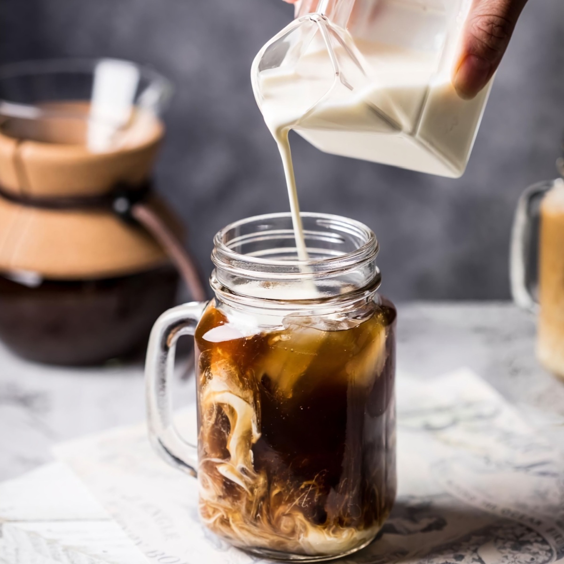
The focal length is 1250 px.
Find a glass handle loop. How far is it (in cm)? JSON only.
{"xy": [161, 384], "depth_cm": 49.3}
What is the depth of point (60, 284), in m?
0.626
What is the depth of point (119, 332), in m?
0.641
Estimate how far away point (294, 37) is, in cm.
46.0
